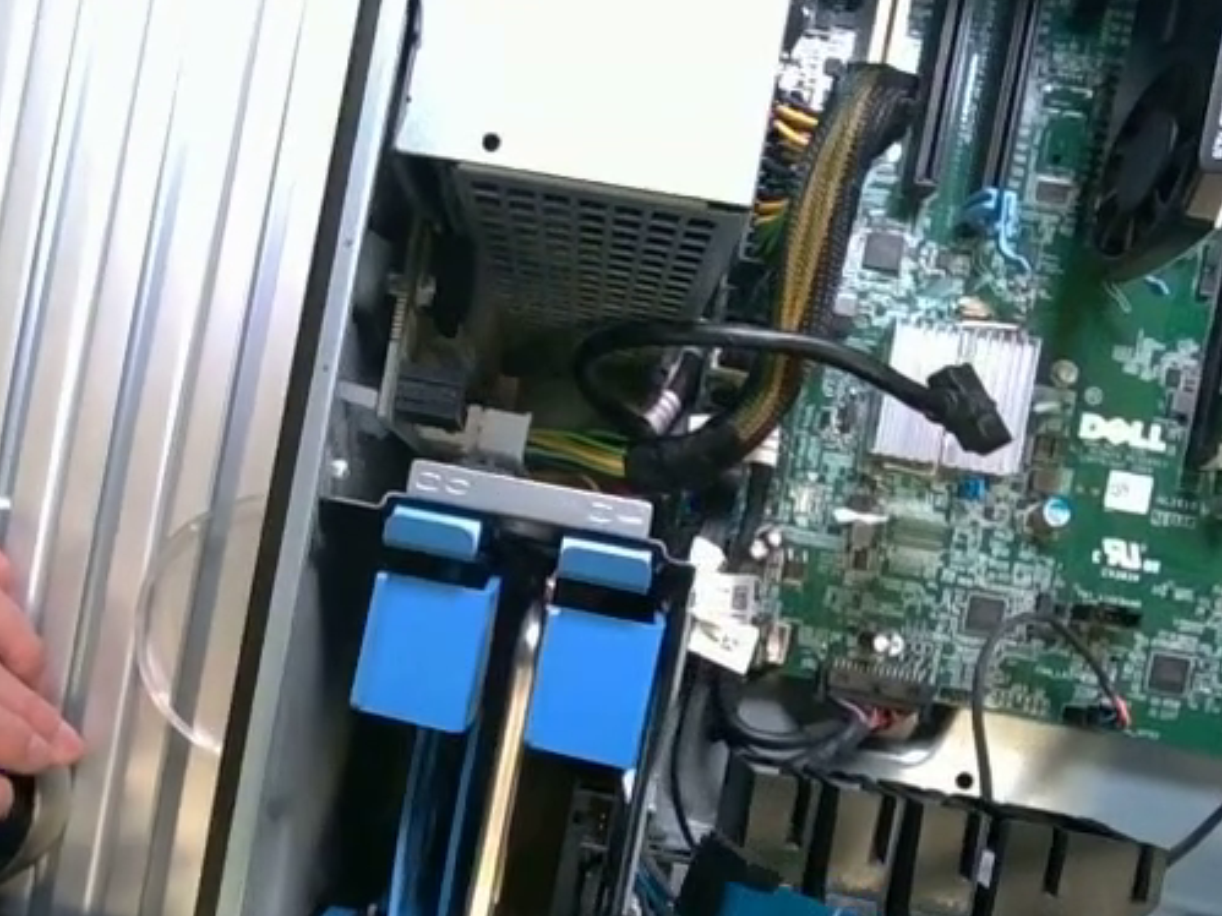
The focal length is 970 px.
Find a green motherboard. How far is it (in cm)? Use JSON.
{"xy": [1122, 530], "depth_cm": 30.1}
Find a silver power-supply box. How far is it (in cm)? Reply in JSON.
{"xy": [593, 118], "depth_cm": 16.5}
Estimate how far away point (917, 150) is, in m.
0.30
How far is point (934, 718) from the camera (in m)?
0.32
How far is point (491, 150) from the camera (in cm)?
16.6
